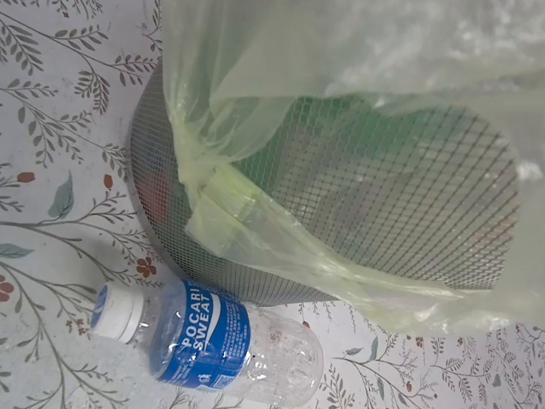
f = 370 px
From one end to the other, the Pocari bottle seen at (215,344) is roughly 17 centimetres.
